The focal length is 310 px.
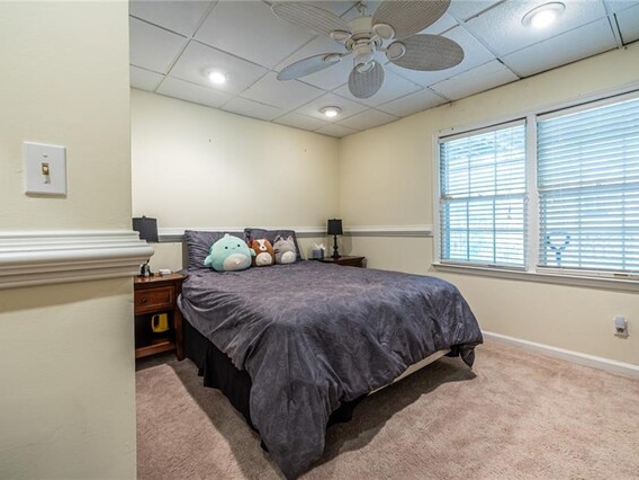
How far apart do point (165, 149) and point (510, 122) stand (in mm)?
3379

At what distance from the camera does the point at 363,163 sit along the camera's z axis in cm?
429

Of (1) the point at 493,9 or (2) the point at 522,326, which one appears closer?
(1) the point at 493,9

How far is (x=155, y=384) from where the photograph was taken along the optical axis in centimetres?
228

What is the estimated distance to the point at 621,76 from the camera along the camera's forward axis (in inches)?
91.4

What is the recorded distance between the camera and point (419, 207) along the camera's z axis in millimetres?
3642

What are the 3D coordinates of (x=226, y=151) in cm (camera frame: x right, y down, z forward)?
(-106, -101, 358)

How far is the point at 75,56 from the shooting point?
73cm

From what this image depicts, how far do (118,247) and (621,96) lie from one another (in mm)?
3380

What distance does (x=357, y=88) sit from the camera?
2327mm

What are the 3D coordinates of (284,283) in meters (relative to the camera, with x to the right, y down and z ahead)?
(-0.27, 0.33, 2.35)

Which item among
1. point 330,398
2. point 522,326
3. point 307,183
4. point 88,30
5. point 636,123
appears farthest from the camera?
point 307,183

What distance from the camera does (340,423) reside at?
1703 millimetres

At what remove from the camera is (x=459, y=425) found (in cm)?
175

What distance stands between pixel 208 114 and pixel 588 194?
3689mm

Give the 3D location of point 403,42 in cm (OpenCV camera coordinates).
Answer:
(49, -116, 181)

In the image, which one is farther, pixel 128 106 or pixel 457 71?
pixel 457 71

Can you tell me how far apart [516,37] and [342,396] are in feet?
8.74

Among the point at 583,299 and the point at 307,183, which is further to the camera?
the point at 307,183

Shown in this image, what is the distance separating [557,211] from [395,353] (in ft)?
6.68

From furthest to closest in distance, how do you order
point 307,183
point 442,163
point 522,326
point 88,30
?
point 307,183 > point 442,163 > point 522,326 > point 88,30

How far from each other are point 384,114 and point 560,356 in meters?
2.99

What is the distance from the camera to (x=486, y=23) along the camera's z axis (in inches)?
81.0
